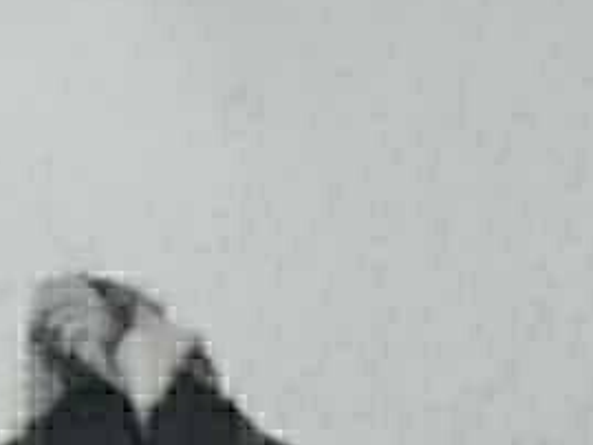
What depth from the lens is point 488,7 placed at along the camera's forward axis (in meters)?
0.67

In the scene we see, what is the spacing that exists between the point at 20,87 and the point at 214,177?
6.07 inches

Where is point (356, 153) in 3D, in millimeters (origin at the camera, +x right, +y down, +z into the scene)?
(24, -29, 599)

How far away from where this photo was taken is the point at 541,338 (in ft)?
1.59

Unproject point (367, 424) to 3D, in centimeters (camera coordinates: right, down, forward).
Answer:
(2.3, 6.7, 47.0)

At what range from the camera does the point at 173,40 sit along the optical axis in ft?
2.34

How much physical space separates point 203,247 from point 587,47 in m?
0.19

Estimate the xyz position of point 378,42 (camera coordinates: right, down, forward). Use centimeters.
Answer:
(3.7, -8.3, 67.0)

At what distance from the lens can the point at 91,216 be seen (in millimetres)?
604

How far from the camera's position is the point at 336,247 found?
0.55 m

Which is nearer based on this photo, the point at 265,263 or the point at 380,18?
the point at 265,263

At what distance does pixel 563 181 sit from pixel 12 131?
0.27m

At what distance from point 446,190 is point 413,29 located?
13.3 cm

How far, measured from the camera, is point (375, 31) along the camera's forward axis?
67.8 cm

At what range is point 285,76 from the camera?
0.66 metres

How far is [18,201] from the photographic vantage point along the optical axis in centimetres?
62.6

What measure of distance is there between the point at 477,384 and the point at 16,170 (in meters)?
0.27

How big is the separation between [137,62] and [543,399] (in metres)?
0.32

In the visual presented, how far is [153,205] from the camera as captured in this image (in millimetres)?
600
